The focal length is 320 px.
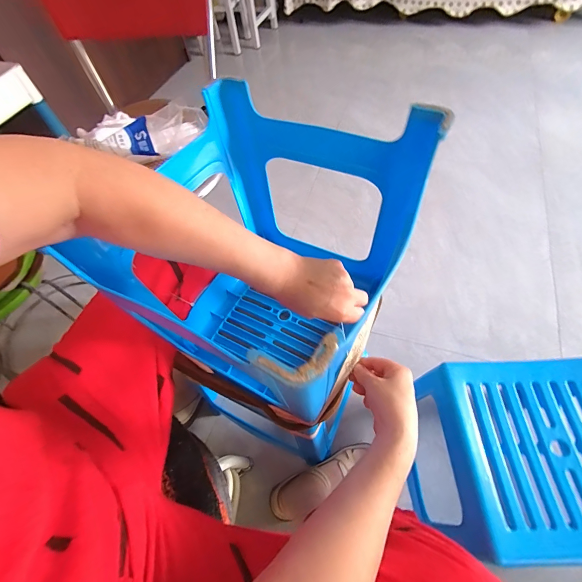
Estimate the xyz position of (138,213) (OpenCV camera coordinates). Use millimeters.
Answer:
(-131, -66, 271)

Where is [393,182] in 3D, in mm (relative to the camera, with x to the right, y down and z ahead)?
(133, -140, 408)

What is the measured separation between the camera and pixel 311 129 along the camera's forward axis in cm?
43.3

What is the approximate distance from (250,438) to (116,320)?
0.465m

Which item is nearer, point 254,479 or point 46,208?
point 46,208

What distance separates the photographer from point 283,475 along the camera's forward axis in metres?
0.717

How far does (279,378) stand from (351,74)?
2251 millimetres

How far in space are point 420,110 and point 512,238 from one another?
872 millimetres

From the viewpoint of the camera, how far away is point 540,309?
879mm

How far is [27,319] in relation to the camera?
1054 mm

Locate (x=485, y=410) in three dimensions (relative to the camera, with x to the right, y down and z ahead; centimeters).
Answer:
(29.6, 18.2, 48.0)

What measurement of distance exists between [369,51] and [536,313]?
1.824m

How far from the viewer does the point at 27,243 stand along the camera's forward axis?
0.241 metres

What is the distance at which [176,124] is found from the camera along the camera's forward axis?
647 millimetres

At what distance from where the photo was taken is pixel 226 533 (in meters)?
0.369

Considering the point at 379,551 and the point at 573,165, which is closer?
the point at 379,551

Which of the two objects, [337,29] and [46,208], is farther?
[337,29]

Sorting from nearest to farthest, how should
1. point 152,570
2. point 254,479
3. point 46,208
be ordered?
point 46,208
point 152,570
point 254,479

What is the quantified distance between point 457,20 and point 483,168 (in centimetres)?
133.1

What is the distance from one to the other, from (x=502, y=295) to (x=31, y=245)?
3.465 feet

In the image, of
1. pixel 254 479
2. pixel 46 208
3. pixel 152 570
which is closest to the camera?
pixel 46 208

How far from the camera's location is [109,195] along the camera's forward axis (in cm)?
25.7

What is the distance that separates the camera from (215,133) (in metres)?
0.454
